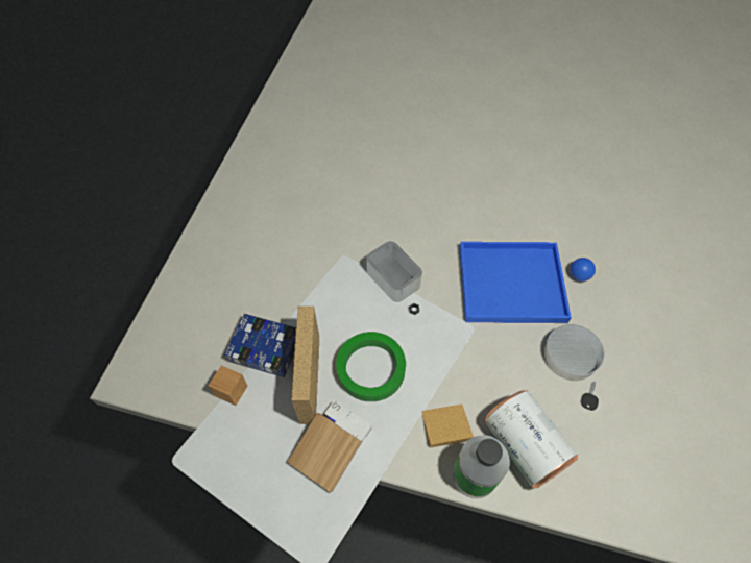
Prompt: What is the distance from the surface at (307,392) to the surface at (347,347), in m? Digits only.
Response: 0.13

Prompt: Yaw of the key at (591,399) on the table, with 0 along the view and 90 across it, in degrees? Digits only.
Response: 24

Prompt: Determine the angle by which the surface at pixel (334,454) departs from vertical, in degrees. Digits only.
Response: 71

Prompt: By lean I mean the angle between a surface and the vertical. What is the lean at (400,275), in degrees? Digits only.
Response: 90

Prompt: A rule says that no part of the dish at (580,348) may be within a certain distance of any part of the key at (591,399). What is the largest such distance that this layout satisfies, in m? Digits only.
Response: 0.01

